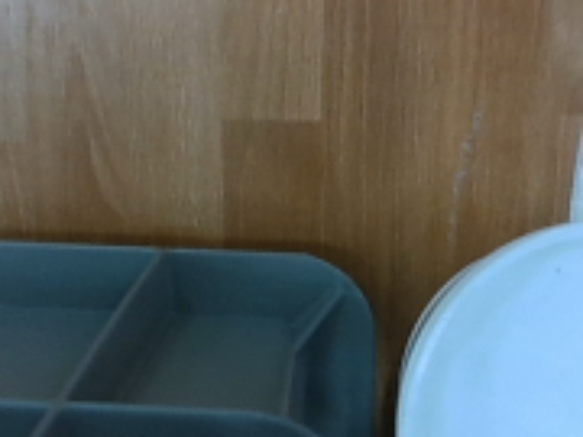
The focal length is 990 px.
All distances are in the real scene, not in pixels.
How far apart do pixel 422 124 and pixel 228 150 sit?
0.176ft

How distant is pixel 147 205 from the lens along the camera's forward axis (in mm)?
281

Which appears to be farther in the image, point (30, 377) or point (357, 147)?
point (357, 147)

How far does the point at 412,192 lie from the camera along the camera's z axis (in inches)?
10.69

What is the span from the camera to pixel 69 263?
0.900ft

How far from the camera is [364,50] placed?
260mm

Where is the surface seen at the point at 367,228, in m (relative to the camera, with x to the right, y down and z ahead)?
(0.021, 0.003, 0.276)

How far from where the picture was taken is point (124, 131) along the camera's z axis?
27.5 centimetres

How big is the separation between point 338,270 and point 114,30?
87 mm

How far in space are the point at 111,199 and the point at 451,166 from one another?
95mm

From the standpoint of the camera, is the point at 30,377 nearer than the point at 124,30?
Yes

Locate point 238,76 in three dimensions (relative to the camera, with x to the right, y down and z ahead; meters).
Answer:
(-0.014, -0.038, 0.267)

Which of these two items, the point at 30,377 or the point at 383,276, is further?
the point at 383,276

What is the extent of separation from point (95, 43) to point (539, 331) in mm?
163

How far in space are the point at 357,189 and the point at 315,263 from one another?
0.95 inches

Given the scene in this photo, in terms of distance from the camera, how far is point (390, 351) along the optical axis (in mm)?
287

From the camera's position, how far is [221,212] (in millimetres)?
280

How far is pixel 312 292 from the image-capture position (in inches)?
10.66

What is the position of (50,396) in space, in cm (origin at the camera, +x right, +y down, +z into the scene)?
(-5.4, 4.0, 22.7)

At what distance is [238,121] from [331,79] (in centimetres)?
2.8

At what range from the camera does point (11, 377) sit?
0.777ft
